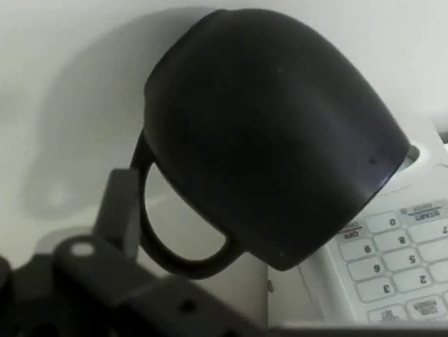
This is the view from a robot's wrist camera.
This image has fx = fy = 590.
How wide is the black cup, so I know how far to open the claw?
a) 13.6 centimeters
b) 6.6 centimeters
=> a)
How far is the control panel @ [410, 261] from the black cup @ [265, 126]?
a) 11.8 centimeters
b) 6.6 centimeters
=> a)
